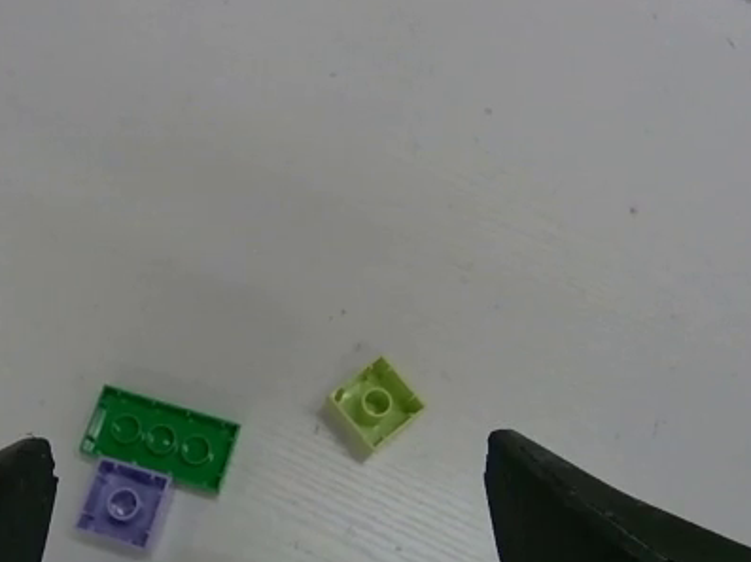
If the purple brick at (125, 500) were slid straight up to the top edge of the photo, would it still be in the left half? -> Yes.
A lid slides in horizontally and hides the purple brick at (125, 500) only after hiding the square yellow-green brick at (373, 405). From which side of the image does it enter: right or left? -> Right.
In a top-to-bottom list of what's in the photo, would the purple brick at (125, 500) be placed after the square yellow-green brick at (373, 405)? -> Yes.
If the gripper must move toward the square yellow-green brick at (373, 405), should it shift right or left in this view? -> Right.
